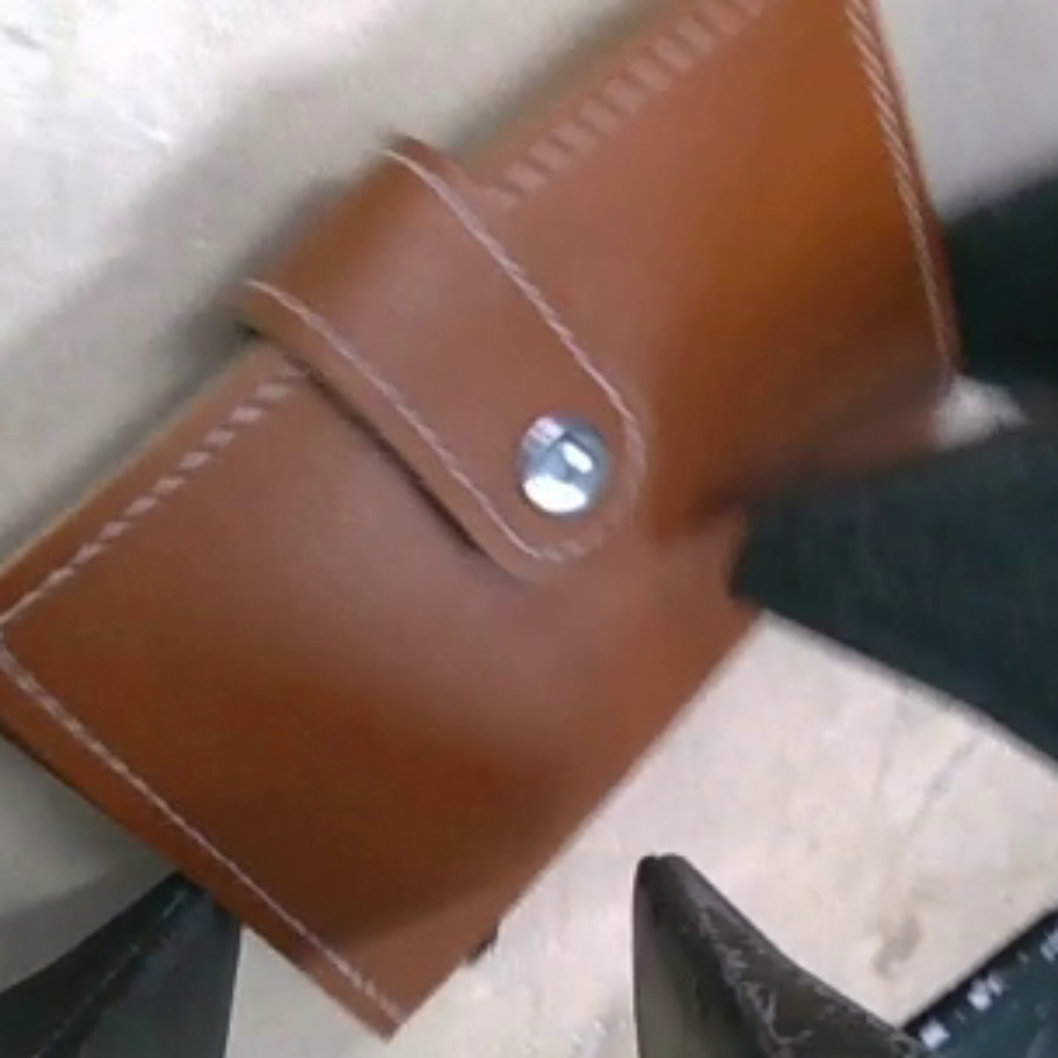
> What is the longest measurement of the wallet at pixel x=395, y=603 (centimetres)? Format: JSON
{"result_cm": 10.4}
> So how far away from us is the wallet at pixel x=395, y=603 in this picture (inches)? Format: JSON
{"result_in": 5.1}
